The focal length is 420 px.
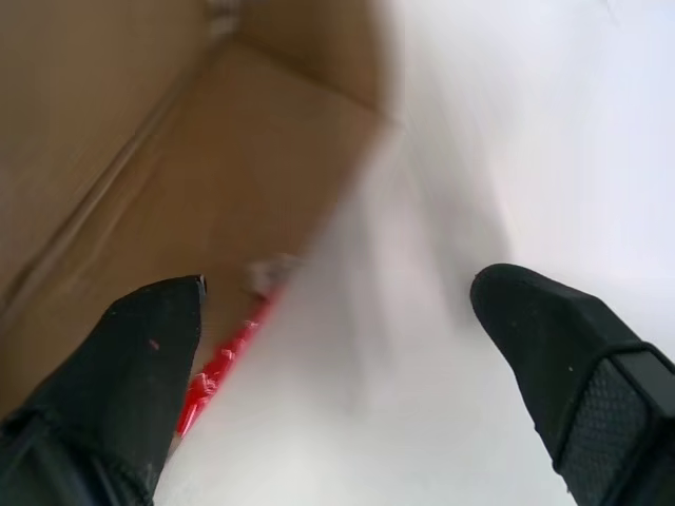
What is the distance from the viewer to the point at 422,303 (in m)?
0.117

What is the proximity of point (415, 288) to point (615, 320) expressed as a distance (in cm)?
5.6

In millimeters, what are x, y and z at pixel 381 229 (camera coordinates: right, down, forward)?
(15, -6, 120)

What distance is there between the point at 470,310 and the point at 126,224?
107mm

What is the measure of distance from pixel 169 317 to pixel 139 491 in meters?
0.028

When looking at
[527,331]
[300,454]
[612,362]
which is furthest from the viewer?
[300,454]

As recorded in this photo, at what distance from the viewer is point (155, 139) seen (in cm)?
13.2

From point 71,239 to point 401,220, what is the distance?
103mm

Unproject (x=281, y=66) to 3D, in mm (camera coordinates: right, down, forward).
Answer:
(-15, -57, 126)

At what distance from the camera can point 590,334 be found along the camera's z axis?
0.065 m

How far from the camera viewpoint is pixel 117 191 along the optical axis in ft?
0.431

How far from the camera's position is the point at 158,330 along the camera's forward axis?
0.071 metres

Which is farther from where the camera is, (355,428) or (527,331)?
(355,428)

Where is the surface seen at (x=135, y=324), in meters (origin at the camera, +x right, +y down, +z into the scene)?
(-0.032, 0.012, 0.068)

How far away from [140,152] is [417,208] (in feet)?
0.294

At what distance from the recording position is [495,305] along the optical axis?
0.095 metres

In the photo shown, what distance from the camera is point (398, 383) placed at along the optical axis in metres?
0.113

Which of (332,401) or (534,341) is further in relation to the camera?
(332,401)

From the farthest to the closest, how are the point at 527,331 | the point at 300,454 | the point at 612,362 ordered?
1. the point at 300,454
2. the point at 527,331
3. the point at 612,362

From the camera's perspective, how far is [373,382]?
113 millimetres

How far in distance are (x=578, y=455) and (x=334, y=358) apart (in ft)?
0.204

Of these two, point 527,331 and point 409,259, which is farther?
point 409,259

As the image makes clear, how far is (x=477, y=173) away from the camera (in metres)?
0.124
